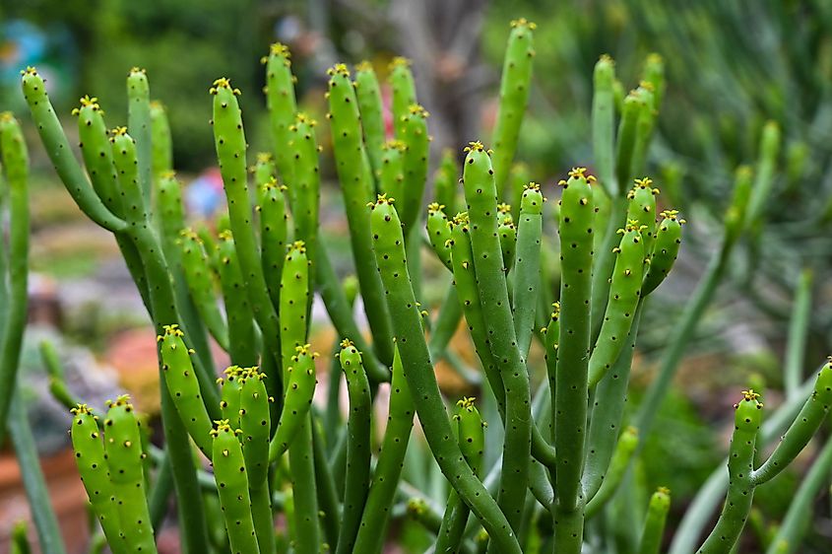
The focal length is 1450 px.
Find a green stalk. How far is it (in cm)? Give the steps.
Position in the image: (498, 328)
Opposite edges: (475, 142), (519, 526)
Apparent size = sqrt((519 - 475)^2 + (526 - 142)^2) = 387 px
Physical size ≈ 21.0 cm
Distance from the camera = focal length * physical size / apparent size = 1450 * 21.0 / 387 = 78.7 cm
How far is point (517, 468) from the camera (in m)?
0.798
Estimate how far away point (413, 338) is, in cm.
79.0
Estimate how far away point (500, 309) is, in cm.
78.4
